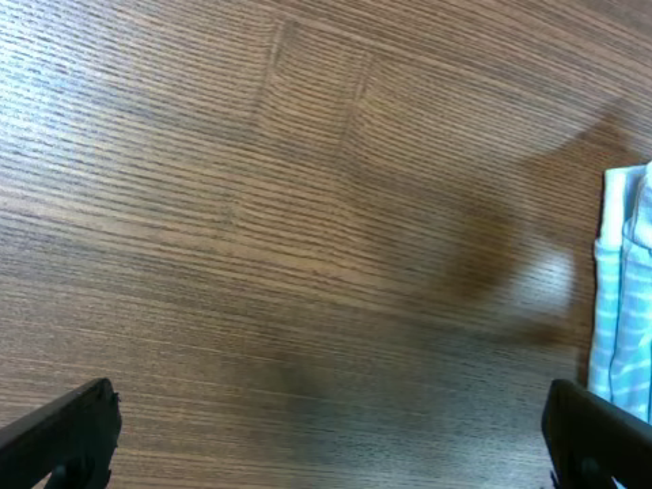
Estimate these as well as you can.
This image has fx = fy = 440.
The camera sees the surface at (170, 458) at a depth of 18.9 cm.
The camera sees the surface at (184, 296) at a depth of 17.8 cm.
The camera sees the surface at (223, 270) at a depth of 18.0 cm.
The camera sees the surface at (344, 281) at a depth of 19.1 cm.
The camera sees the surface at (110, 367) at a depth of 17.7 cm.
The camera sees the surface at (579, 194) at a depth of 20.7 cm.
